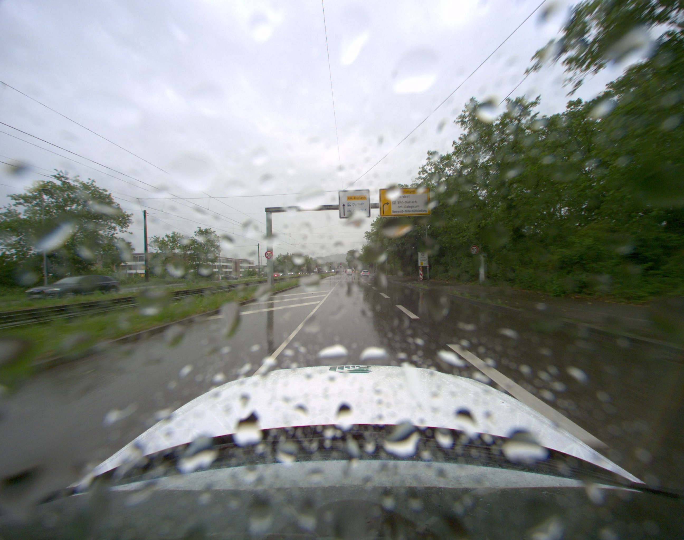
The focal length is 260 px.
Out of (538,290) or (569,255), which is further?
(538,290)

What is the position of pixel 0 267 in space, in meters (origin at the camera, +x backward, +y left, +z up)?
(-30.37, 41.12, 0.07)

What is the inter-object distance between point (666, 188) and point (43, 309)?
103 ft

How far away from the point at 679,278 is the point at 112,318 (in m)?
18.5

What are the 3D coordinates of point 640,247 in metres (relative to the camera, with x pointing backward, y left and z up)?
(-10.29, -11.83, 0.82)

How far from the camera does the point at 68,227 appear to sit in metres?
28.6

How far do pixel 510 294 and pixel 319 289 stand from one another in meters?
12.2

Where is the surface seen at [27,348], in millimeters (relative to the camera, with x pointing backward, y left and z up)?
(-4210, 5247, -1303)

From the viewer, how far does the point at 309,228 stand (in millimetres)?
18437

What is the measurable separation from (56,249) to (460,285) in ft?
130

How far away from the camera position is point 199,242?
52.7 meters

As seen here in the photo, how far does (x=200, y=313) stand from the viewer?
27.9 feet

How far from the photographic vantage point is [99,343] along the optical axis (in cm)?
506

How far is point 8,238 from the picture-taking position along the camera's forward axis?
1110 inches

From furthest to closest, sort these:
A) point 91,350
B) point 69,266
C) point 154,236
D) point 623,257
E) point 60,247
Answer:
point 154,236 > point 69,266 > point 60,247 > point 623,257 > point 91,350

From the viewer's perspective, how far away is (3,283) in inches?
1158

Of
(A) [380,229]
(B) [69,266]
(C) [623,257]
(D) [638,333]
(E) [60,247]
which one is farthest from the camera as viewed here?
(B) [69,266]

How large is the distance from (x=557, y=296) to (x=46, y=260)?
45001 millimetres

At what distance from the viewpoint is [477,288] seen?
1625cm

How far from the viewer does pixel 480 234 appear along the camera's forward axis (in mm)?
18758

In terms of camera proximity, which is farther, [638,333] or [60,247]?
[60,247]

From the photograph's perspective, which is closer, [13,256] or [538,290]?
[538,290]

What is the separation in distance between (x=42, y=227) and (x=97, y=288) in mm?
21030
